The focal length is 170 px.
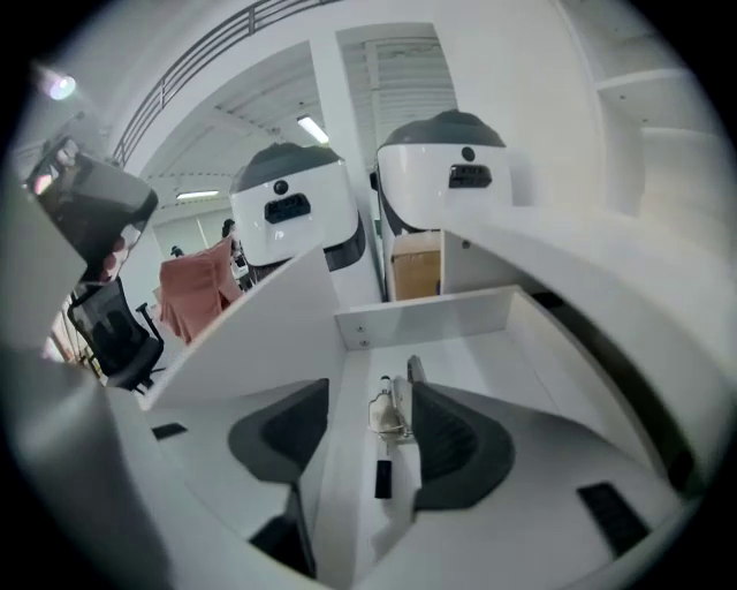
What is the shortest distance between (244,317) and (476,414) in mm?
134

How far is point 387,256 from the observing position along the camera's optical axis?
0.80m

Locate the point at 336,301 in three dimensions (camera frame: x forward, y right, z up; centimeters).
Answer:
(27.8, -5.5, -0.8)

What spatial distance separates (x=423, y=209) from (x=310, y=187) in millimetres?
401

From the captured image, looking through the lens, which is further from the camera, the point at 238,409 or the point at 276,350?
the point at 276,350

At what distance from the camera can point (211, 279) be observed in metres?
0.92

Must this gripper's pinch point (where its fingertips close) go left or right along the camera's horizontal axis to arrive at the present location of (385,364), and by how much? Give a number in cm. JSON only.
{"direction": "right", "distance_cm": 3.0}

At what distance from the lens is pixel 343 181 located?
606mm

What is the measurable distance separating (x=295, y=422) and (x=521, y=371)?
0.29m

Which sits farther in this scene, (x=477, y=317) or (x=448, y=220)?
(x=477, y=317)

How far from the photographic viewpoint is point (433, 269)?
0.35 metres

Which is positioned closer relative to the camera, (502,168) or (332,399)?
(332,399)

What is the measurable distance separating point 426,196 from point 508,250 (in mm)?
554

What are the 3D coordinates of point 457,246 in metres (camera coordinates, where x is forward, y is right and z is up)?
(0.223, 0.122, 0.071)

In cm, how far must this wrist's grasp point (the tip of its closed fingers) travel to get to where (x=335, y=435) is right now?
14.5

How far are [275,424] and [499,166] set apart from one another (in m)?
0.82

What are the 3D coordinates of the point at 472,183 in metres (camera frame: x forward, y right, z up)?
(0.482, 0.349, 0.386)

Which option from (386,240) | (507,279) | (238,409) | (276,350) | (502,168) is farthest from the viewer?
(386,240)

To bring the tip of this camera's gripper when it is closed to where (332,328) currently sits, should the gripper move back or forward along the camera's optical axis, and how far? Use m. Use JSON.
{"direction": "forward", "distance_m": 0.138}

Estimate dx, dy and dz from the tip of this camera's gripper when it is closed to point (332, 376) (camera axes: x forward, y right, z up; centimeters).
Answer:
(11.2, -4.5, -5.4)

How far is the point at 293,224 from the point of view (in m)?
0.59

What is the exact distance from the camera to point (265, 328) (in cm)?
11.7

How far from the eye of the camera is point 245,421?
0.142 ft

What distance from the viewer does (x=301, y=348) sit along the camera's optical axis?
6.32 inches

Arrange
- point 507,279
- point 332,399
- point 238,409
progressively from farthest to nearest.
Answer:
point 507,279 > point 332,399 > point 238,409

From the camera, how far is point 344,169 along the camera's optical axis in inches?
23.86

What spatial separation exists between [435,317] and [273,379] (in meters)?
0.23
